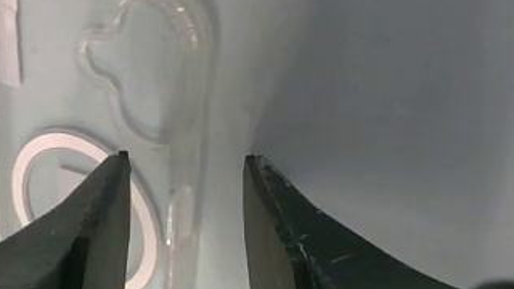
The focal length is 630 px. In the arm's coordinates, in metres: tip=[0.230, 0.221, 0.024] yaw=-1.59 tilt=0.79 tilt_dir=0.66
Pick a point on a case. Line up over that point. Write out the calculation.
Case: pixel (85, 37)
Going straight down, the gripper lands at: (205, 156)
Offset right in the picture: about -0.036 m
Offset up in the picture: about 0.026 m
Picture right, in the arm's axes = (cos(yaw), sin(yaw)) = (cos(-1.59), sin(-1.59)) = (-0.019, -1.000)
Picture up, in the arm's axes = (-sin(yaw), cos(yaw)) = (1.000, -0.019)
Move = offset right * picture right + offset up * picture up = -0.036 * (-0.019, -1.000) + 0.026 * (1.000, -0.019) = (0.027, 0.036) m
Goal = tip + move = (0.230, 0.221) + (0.027, 0.036) = (0.257, 0.257) m
Distance to move = sqrt(0.027^2 + 0.036^2) = 0.045 m
Lined up already (within 0.02 m)? 0.045 >= 0.02, so no
